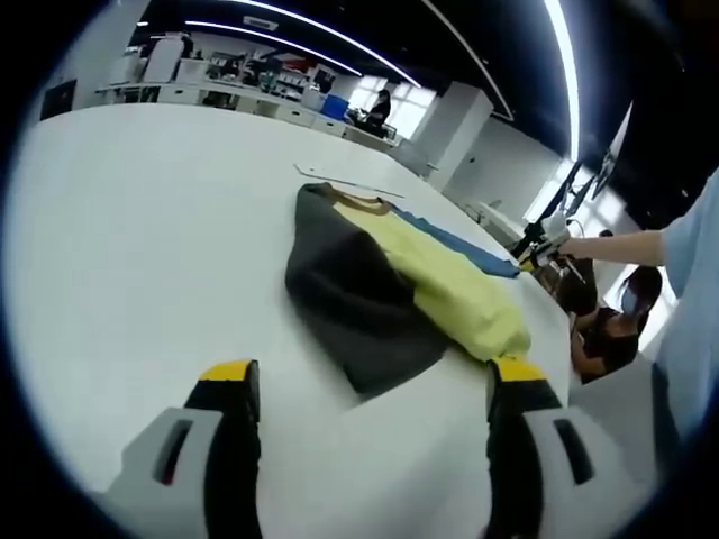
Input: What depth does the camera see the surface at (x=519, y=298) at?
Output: That's 0.44 metres.
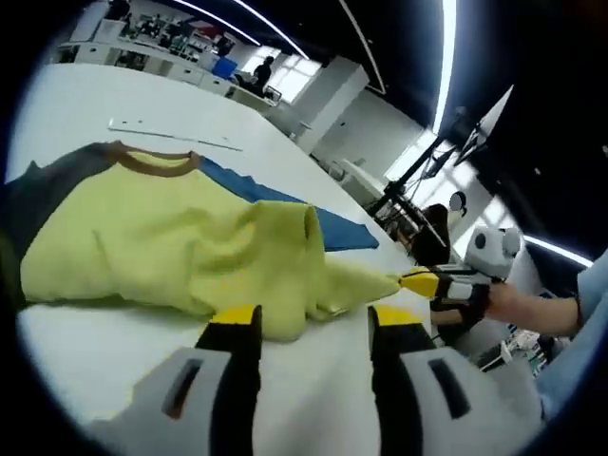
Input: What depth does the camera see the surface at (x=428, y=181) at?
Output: That's 3.98 metres.
